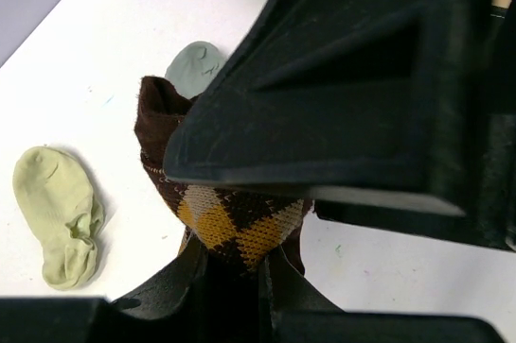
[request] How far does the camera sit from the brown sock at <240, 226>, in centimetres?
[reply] 10.9 cm
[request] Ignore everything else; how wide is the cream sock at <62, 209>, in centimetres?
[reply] 7.3 cm
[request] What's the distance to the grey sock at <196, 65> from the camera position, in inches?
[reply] 15.5 in
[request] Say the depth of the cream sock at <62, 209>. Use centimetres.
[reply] 38.1 cm
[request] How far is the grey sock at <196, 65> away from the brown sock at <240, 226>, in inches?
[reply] 12.8 in
